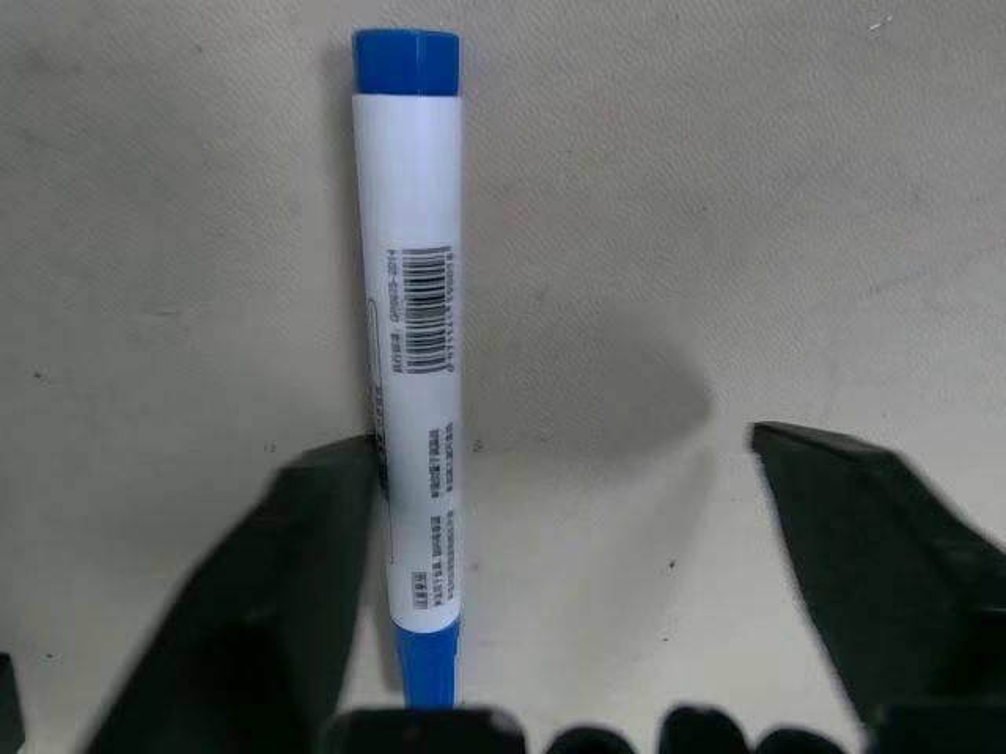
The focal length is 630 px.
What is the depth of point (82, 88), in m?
0.08
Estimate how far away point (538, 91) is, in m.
0.09
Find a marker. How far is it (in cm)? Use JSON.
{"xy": [406, 102], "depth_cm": 8.1}
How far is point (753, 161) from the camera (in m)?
0.10
